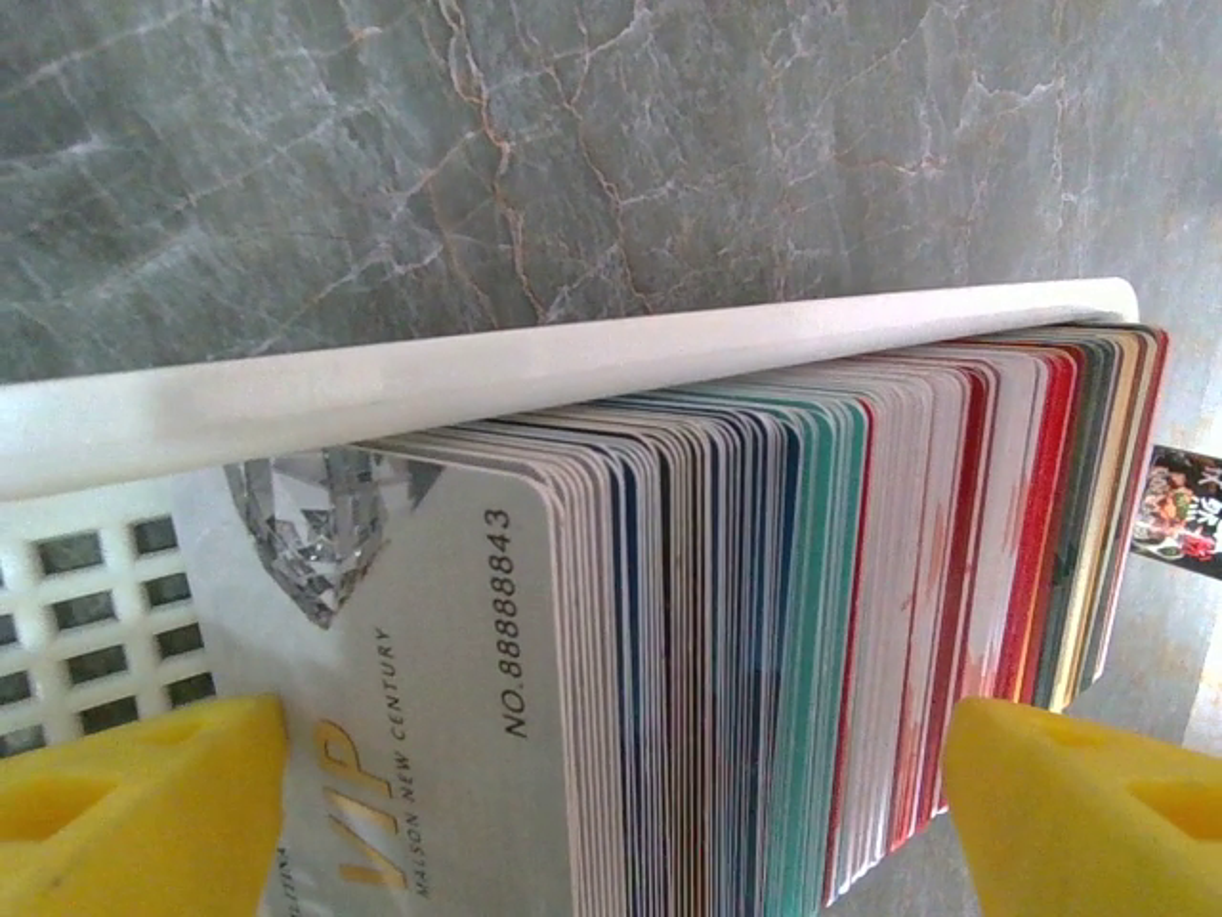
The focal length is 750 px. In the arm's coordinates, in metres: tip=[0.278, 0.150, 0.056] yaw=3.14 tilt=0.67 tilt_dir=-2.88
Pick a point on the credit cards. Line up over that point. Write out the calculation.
Credit cards: at (764, 575)
Spot straight below the gripper: (621, 733)
Offset right in the image ≈ 0.013 m
Offset up in the image ≈ 0.022 m
Image right, in the arm's axes = (cos(yaw), sin(yaw)) = (cos(3.14), sin(3.14)) = (-1.000, 0.002)
Image up, in the arm's axes = (-sin(yaw), cos(yaw)) = (-0.002, -1.000)
Move = offset right * image right + offset up * image up = 0.013 * (-1.000, 0.002) + 0.022 * (-0.002, -1.000) = (-0.013, -0.022) m
New position = tip + move = (0.278, 0.150) + (-0.013, -0.022) = (0.265, 0.128) m
Length of the move = sqrt((-0.013)^2 + (-0.022)^2) = 0.026 m
Lined up before the move (within 0.02 m)? 0.026 >= 0.02, so no
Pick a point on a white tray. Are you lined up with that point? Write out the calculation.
White tray: at (575, 365)
Spot straight below the gripper: (621, 733)
Offset right in the image ≈ -0.006 m
Offset up in the image ≈ 0.047 m
Image right, in the arm's axes = (cos(yaw), sin(yaw)) = (cos(3.14), sin(3.14)) = (-1.000, 0.002)
Image up, in the arm's axes = (-sin(yaw), cos(yaw)) = (-0.002, -1.000)
Move = offset right * image right + offset up * image up = -0.006 * (-1.000, 0.002) + 0.047 * (-0.002, -1.000) = (0.006, -0.047) m
New position = tip + move = (0.278, 0.150) + (0.006, -0.047) = (0.284, 0.103) m
Length of the move = sqrt(0.006^2 + (-0.047)^2) = 0.047 m
Lined up (within 0.02 m)? 0.047 >= 0.02, so no
